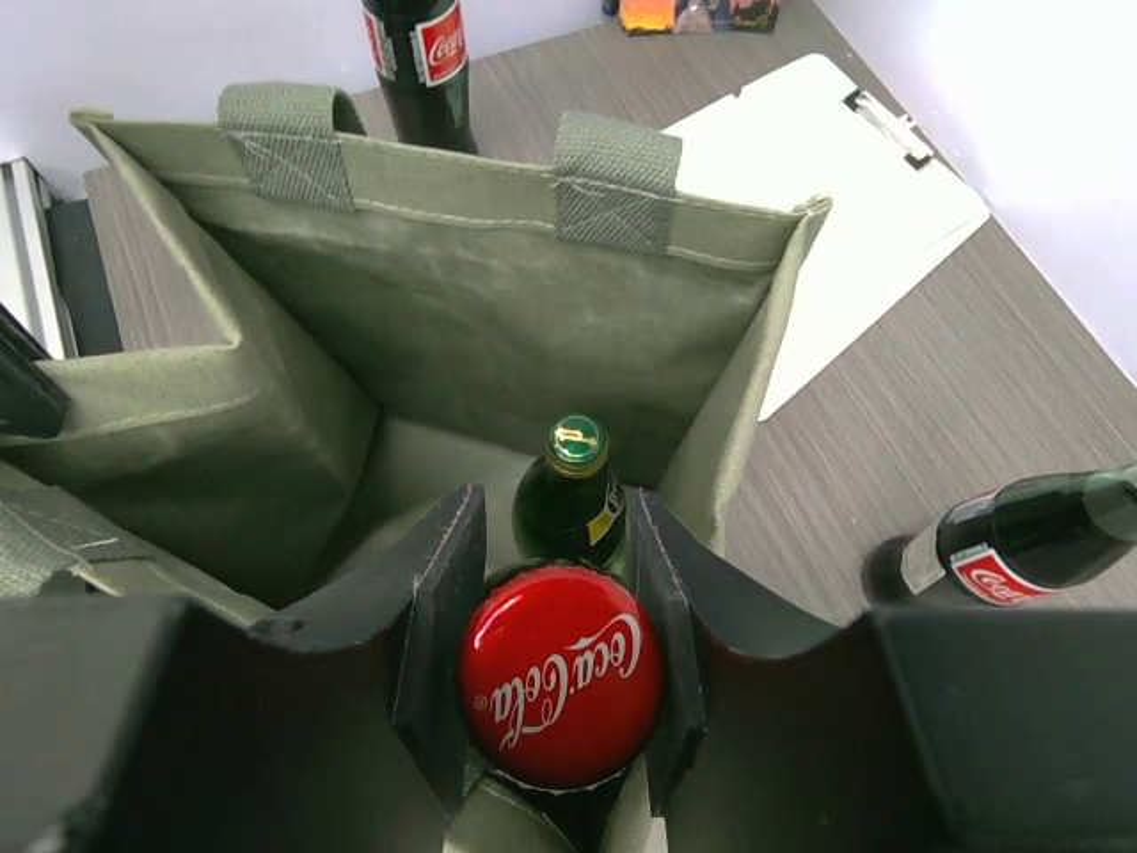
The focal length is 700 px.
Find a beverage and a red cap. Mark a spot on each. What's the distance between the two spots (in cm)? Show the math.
Beverage: at (416, 36), depth ~ 43.0 cm
Red cap: at (562, 661), depth ~ 8.7 cm
Difference in the image plane ~ 28.8 cm
Depth difference = 43.0 - 8.7 = 34.3 cm
Distance = sqrt(difference in the image plane**2 + depth difference**2) = sqrt(28.8**2 + 34.3**2) = 44.8 cm
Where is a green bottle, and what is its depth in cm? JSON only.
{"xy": [571, 493], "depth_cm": 32.6}
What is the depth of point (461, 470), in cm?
48.6
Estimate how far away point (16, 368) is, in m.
0.190
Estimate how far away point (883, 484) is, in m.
0.493
